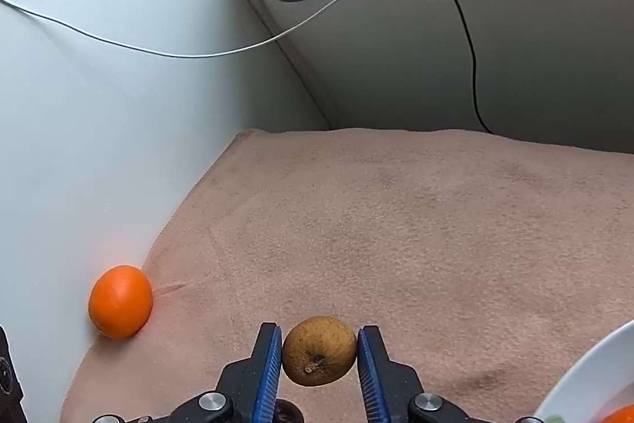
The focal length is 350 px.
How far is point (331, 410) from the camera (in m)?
0.185
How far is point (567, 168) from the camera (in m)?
0.190
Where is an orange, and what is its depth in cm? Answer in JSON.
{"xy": [121, 299], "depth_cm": 29.5}
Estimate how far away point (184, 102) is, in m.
0.368
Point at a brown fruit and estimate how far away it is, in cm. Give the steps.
Location: (320, 348)
Edge pixels: (319, 316), (319, 385)
Apparent span = 385 − 316 = 69 px
Real span ≈ 2.4 cm
Distance from the camera = focal length × real span ÷ apparent span = 350 × 2.4 ÷ 69 = 12.2 cm
